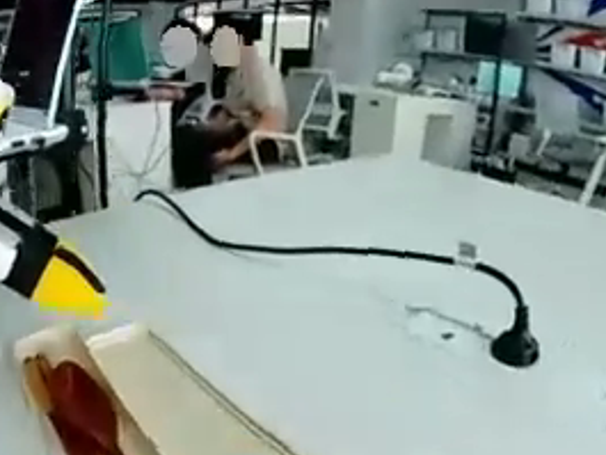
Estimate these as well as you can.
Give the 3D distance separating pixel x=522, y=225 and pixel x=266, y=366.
About 468 mm.
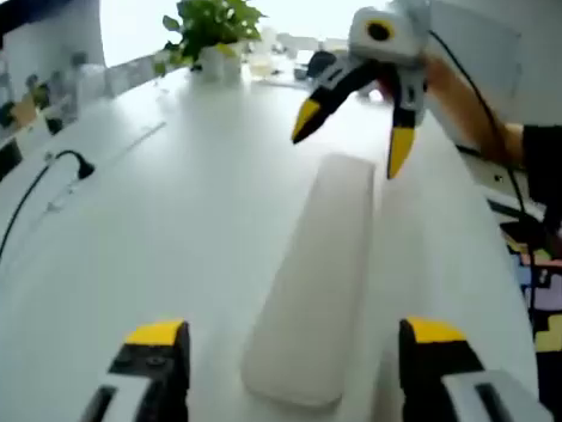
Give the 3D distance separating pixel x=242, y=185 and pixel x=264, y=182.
About 26 mm.
